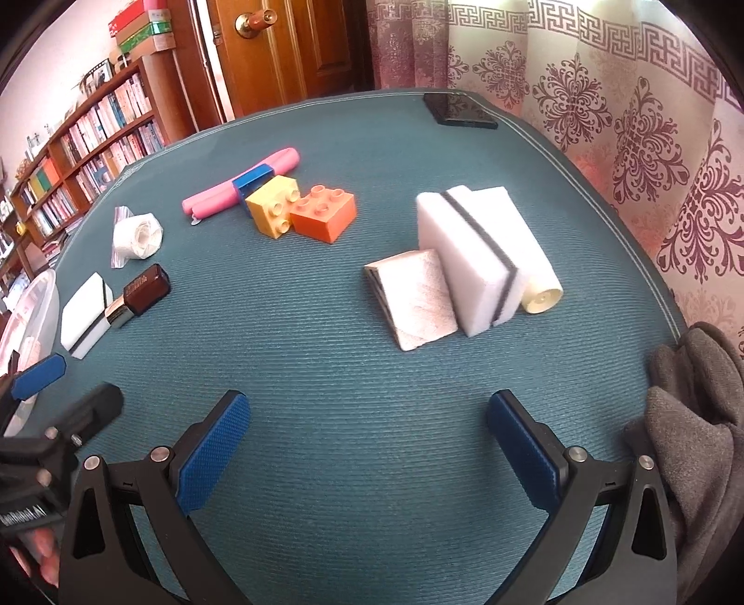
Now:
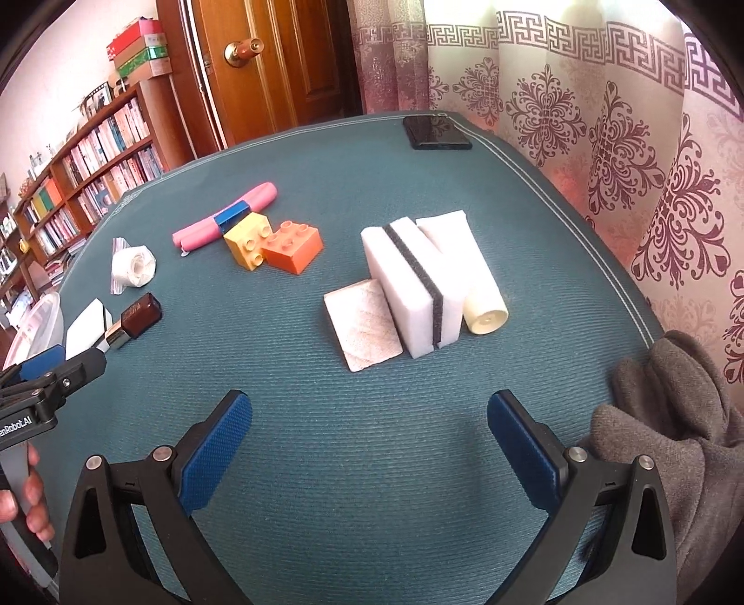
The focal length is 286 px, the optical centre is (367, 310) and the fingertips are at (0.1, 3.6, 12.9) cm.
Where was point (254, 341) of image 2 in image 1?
[284, 316]
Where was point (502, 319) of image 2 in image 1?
[555, 299]
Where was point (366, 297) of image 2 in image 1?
[424, 268]
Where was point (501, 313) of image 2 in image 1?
[556, 292]
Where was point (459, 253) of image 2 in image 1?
[510, 229]
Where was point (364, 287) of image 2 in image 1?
[421, 257]
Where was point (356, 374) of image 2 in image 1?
[408, 353]
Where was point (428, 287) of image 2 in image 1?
[501, 258]
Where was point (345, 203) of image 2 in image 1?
[375, 173]
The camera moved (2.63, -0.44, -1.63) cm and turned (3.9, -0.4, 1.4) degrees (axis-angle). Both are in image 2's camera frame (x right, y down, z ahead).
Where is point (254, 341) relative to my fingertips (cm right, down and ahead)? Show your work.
Match in image 1: (284, 316)
Lens distortion: too large to triangulate
Depth by eye ≈ 16.6 cm
Right of the camera ≈ -7.0 cm
Down from the camera ≈ 1.9 cm
Offset = (right, down, depth) - fingertips = (-7.0, 1.9, 16.6) - (0.1, 3.6, 12.9) = (-7.1, -1.7, 3.7) cm
Between the fingers? no
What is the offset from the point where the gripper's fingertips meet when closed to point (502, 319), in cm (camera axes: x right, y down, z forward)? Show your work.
Match in image 1: (555, 299)
Lens distortion: too large to triangulate
Depth by eye ≈ 14.1 cm
Right of the camera ≈ 7.2 cm
Down from the camera ≈ 0.5 cm
Offset = (right, down, depth) - fingertips = (7.2, 0.5, 14.1) - (0.1, 3.6, 12.9) = (7.1, -3.1, 1.2) cm
Between the fingers? no
